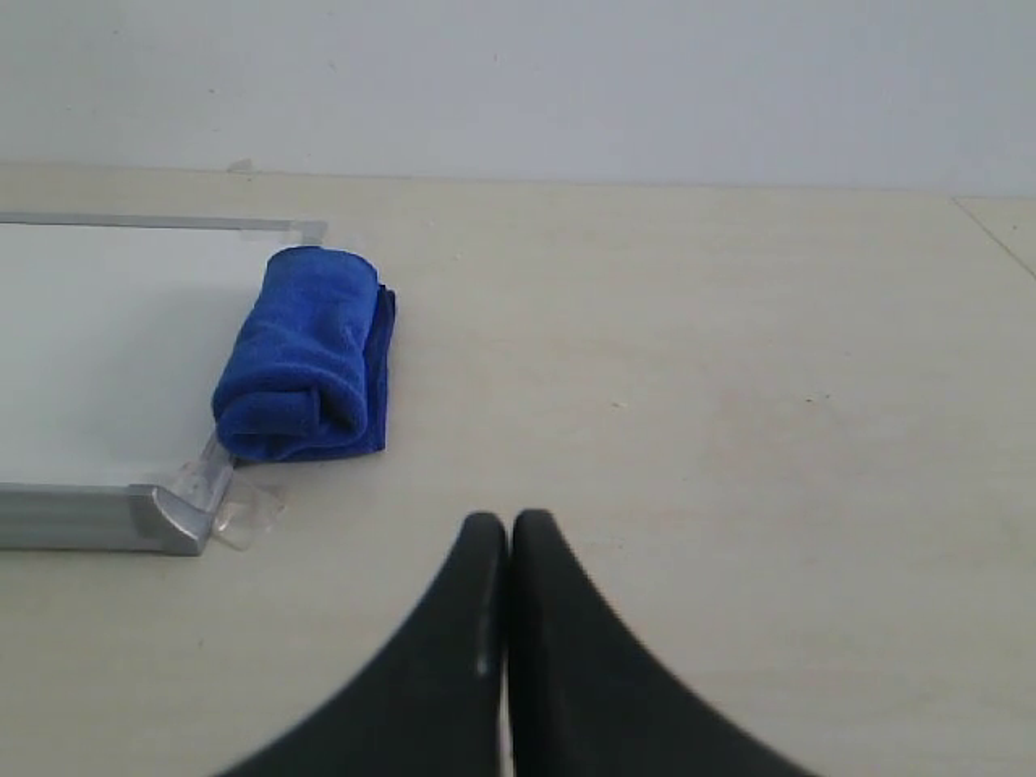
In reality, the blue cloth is 3 inches wide.
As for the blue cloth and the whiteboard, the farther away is the whiteboard.
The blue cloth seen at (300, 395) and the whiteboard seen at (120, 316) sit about 7 inches from each other.
